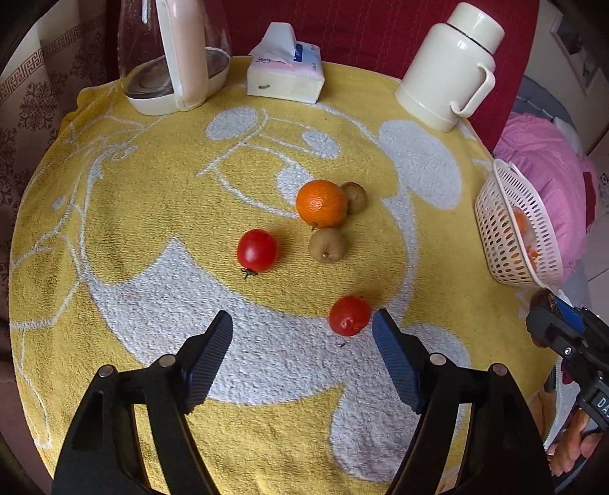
Give me the depth of the towel located at (152, 190). Tell me briefly. Answer: 17.1 cm, roughly.
Which is closer to the camera if you compare the surface at (239, 205) and the surface at (271, 76)? Tell me briefly. Answer: The surface at (239, 205).
Could you estimate how far the surface at (254, 146) is from the camera? Tell me briefly. Answer: Looks like 20.6 cm.
How big is the depth gap between the surface at (441, 88) and the surface at (293, 286)? Tell me briefly. Answer: The gap is 7.5 cm.
What's the as-the-crow-flies distance from the surface at (441, 88) to the towel located at (152, 190)? Tell me briefly. Answer: ~40.0 cm
The surface at (224, 244): less than 30 cm from camera? Answer: yes
Please report the distance between the lens and the surface at (332, 332). Tell me briefly. Answer: The camera is 16.1 cm from the surface at (332, 332).
From the surface at (293, 286), how far is the surface at (224, 244)? Tell me briefly. Answer: About 6.1 cm, straight-line.
